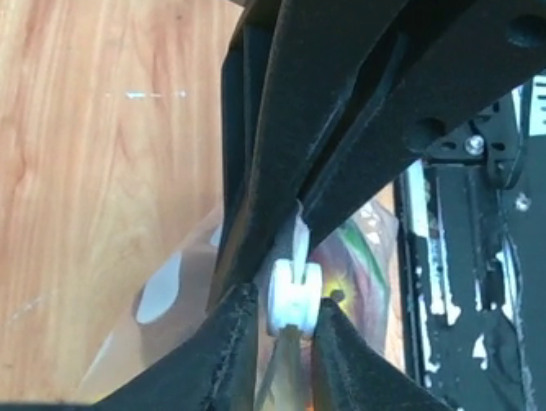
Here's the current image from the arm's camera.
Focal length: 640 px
Question: Estimate the camera's range to the spot at pixel 461,403.
A: 80.4 cm
B: 38.7 cm
Answer: B

Question: Estimate depth: the spot at pixel 514,297.
A: 41.1 cm
B: 19.6 cm
C: 9.4 cm
Answer: A

Question: Need the camera-distance difference: the spot at pixel 437,221 minus the spot at pixel 298,151.
A: 108.6 cm
B: 209.2 cm
C: 29.2 cm
D: 56.3 cm
Answer: C

Question: From the camera, how far is the spot at pixel 530,31?
A: 16.0 cm
B: 10.9 cm
C: 7.5 cm
Answer: B

Question: What depth would a depth sensor at the camera report for the spot at pixel 43,320?
A: 64.4 cm
B: 39.1 cm
Answer: B

Question: Find the distance between the spot at pixel 164,28 and the camera.
A: 90.8 cm
B: 173.9 cm
C: 47.4 cm
D: 24.7 cm
Answer: C

